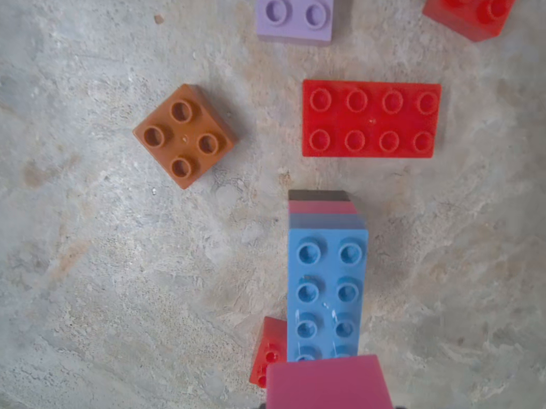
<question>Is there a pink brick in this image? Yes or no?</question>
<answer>Yes</answer>
